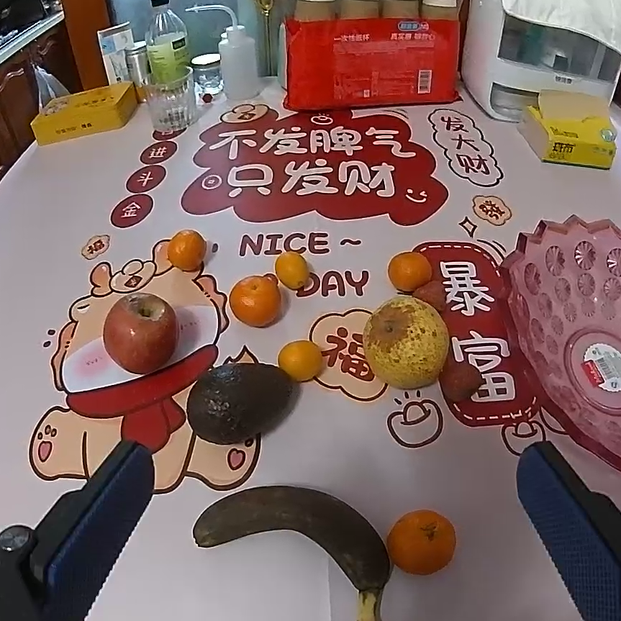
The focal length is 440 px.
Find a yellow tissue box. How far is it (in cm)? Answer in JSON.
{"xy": [107, 107], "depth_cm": 59.5}
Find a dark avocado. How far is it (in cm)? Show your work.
Location: (234, 403)
Edges: (241, 363), (241, 442)
Apparent span = 442 - 363 = 79 px
Physical span: about 5.6 cm
Depth = focal length * physical span / apparent span = 440 * 5.6 / 79 = 31.2 cm
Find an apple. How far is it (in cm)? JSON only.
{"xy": [139, 334], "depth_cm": 32.1}
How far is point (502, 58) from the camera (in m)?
0.541
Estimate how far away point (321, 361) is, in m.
0.351
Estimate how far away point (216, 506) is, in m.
0.272
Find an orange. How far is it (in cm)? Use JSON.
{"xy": [423, 539], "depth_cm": 24.7}
